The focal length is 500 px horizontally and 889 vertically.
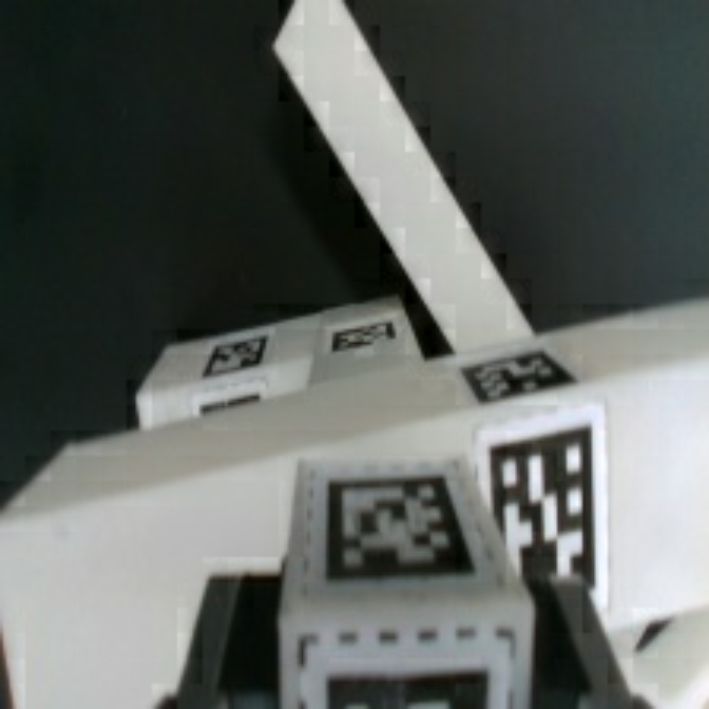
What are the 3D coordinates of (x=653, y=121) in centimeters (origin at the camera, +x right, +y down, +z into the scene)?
(11.0, -4.8, 18.9)

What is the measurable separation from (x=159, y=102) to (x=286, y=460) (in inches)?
5.00

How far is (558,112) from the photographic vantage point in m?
0.188

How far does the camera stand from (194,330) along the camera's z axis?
0.641 feet

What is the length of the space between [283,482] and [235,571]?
1.4 cm

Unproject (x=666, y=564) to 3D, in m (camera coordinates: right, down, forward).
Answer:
(0.061, 0.024, 0.100)

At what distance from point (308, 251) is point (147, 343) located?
66 mm

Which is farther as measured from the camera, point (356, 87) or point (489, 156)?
point (489, 156)

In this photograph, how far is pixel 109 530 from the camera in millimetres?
95

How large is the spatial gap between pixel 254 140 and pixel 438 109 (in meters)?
0.069

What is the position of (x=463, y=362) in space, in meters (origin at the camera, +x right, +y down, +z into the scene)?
(0.025, 0.002, 0.118)

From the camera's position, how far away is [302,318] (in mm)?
192

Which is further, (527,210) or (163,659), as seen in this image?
(527,210)

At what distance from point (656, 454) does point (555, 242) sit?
0.337 ft

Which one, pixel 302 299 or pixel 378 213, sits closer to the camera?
pixel 378 213

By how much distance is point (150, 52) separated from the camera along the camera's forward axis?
0.185m

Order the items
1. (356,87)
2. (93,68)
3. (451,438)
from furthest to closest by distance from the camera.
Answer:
(93,68) > (356,87) > (451,438)

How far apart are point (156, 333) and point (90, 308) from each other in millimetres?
26

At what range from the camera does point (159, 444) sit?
0.108 meters

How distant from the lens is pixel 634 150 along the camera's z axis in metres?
0.190

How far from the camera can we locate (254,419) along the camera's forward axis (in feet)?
0.362

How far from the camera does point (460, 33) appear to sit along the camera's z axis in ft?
0.605

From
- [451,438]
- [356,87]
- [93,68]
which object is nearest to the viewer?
[451,438]
